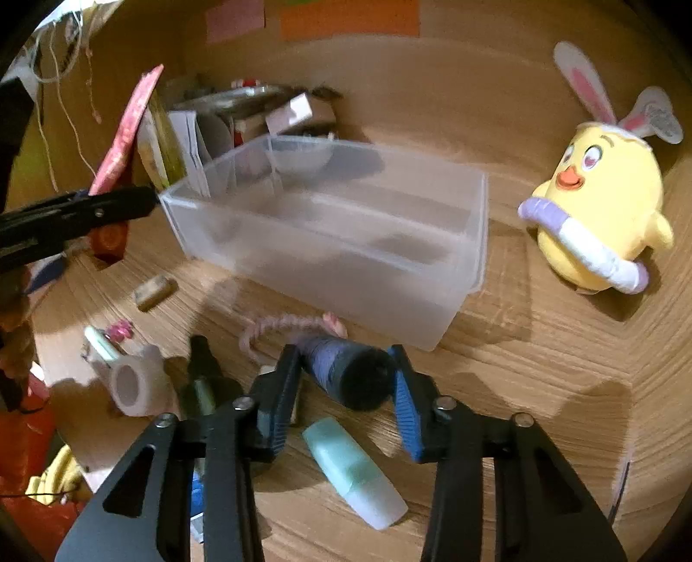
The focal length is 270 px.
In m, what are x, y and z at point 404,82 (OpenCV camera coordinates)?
(0.082, -0.265, 0.264)

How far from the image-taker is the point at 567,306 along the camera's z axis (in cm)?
19.2

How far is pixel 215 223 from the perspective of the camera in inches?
7.12

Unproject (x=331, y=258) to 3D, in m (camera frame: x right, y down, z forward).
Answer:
(-0.005, -0.016, 0.150)

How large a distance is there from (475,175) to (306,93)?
232mm

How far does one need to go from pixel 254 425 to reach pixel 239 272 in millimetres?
179

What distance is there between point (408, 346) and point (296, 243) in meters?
0.10

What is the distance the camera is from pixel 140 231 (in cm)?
30.0

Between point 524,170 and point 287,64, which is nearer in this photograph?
point 524,170

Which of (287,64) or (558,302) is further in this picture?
(287,64)

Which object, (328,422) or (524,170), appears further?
(524,170)

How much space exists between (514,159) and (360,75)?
0.23 meters

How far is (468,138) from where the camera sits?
279 millimetres

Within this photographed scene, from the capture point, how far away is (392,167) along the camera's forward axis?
248 mm

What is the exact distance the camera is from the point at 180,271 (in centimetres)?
23.7

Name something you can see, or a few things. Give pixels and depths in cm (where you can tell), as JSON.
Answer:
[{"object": "mint tube", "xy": [355, 471], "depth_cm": 11.1}, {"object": "dark bottle", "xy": [203, 372], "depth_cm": 13.5}, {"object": "yellow chick plush", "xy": [601, 208]}, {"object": "small block", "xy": [154, 292], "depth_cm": 20.5}, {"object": "tape roll", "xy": [134, 385], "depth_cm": 12.4}, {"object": "pink cord", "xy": [281, 324]}]

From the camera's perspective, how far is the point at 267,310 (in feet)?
0.67

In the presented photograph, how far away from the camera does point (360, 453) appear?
121 mm
